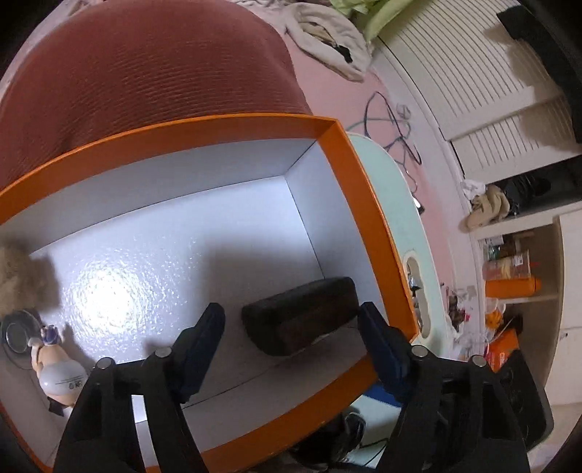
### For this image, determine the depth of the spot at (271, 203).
About 0.155 metres

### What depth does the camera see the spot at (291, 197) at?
About 0.164 metres

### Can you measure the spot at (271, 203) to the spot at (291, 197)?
About 0.018 metres

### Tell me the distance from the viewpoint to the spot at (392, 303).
About 0.117 metres

